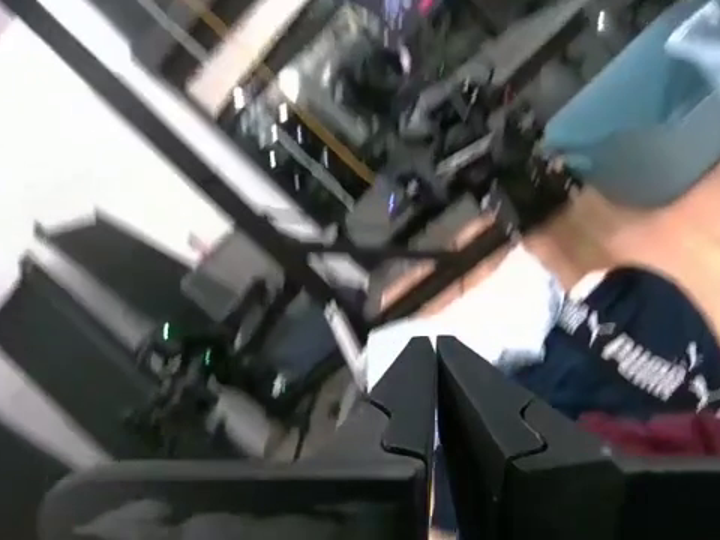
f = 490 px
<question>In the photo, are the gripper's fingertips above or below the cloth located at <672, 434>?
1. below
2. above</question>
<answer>2.</answer>
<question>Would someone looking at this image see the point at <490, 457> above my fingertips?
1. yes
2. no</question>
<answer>2.</answer>
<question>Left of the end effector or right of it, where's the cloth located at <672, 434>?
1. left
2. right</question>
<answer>2.</answer>
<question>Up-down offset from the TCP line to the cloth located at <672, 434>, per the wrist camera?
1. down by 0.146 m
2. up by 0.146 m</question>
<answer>1.</answer>
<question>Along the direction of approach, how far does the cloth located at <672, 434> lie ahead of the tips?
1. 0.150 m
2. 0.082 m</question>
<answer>1.</answer>
